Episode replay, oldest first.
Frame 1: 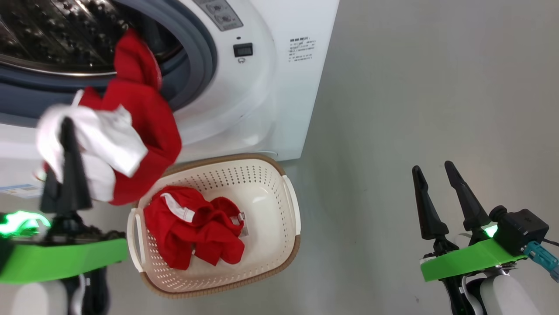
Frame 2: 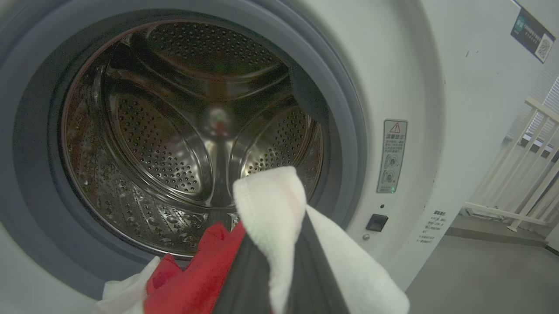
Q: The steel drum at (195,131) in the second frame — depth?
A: Somewhere near 20.8 inches.
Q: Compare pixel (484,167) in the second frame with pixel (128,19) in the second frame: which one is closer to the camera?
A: Pixel (128,19) in the second frame is in front.
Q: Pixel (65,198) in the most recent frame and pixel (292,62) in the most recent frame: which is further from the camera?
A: pixel (65,198) in the most recent frame
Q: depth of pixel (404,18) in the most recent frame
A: It's roughly 6.4 inches from the lens.
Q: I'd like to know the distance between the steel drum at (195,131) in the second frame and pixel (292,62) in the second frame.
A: The distance is about 16.3 inches.
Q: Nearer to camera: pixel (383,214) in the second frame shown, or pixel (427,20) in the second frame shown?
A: Pixel (427,20) in the second frame shown is nearer.
